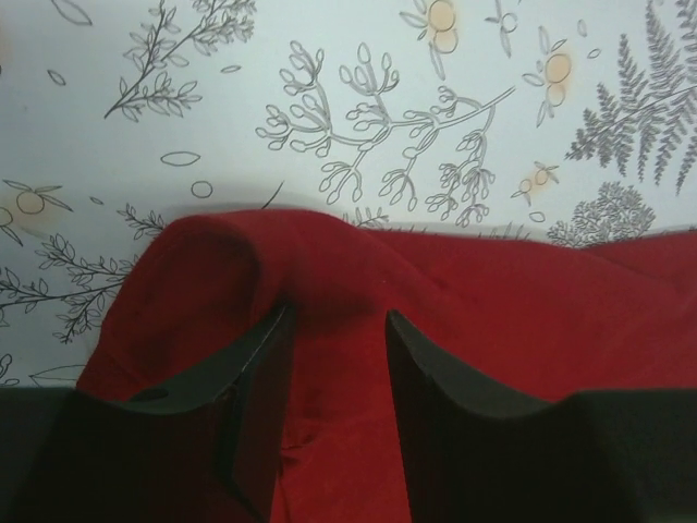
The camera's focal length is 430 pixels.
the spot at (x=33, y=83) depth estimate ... 0.114 m
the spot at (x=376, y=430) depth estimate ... 0.186 m
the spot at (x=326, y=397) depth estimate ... 0.173 m
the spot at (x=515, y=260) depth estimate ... 0.186 m
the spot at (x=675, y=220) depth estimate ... 0.223 m
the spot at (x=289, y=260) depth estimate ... 0.142 m
